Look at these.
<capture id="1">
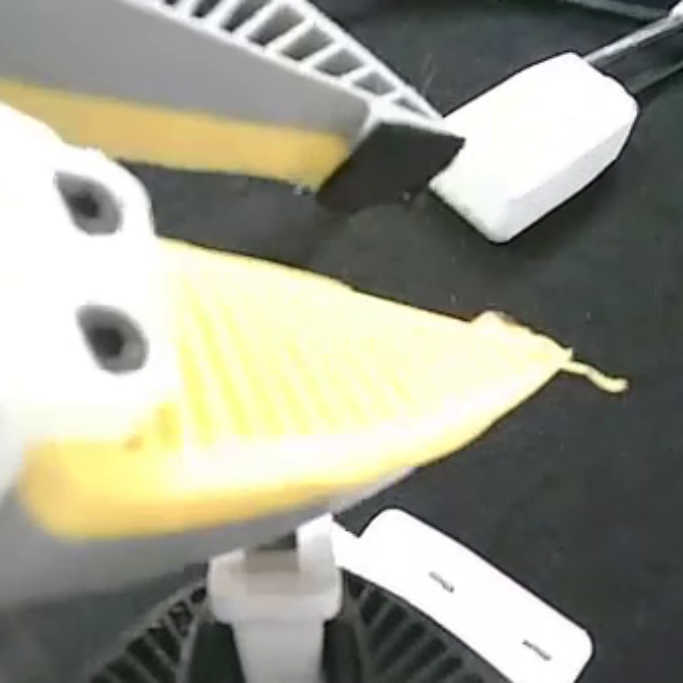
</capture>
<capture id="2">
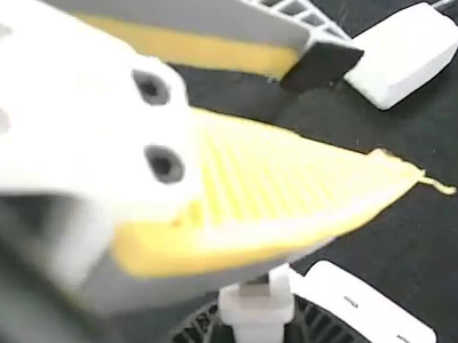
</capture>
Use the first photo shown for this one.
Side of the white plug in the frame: right.
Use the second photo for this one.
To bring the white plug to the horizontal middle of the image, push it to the left.
